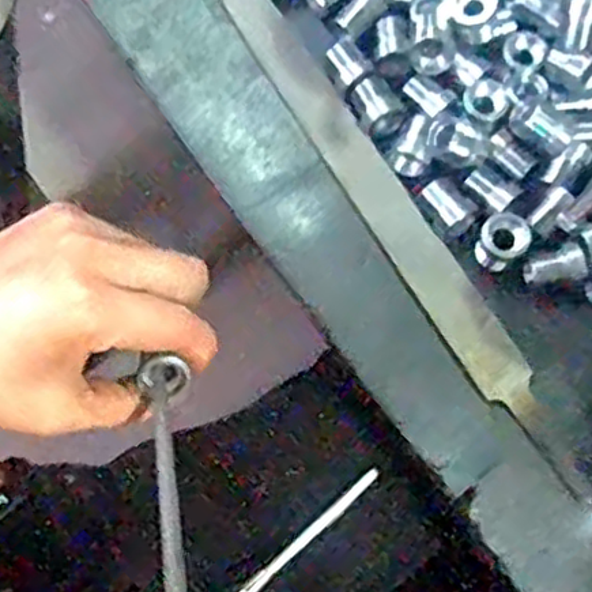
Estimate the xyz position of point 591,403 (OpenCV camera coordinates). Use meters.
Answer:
(0.125, 0.046, 0.364)

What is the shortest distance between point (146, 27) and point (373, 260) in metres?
0.163

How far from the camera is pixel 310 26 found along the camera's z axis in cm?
41.7

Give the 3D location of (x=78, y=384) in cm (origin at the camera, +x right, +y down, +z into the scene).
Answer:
(-7.7, 3.1, 29.9)

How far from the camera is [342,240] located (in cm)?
39.5

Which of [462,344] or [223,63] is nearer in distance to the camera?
[462,344]

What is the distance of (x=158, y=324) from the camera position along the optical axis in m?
0.295

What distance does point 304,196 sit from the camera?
0.400 m

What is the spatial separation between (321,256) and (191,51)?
12.3 cm

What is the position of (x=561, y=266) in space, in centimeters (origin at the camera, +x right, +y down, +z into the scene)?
(11.4, -1.3, 37.0)

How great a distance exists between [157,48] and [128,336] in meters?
0.187

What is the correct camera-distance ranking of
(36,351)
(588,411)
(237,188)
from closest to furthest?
(36,351) < (588,411) < (237,188)

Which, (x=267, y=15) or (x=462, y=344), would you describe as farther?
(x=267, y=15)

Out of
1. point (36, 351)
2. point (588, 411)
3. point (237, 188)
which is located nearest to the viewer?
point (36, 351)

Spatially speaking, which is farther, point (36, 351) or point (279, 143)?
point (279, 143)

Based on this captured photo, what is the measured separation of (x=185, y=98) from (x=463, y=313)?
168 millimetres

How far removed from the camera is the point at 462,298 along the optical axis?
1.254 ft

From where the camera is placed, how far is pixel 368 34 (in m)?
0.406

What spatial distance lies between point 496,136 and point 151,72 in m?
0.168

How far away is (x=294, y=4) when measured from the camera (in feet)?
1.384

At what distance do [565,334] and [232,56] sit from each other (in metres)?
0.205

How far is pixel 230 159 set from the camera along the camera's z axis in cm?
40.6

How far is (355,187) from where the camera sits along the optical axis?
0.397 metres
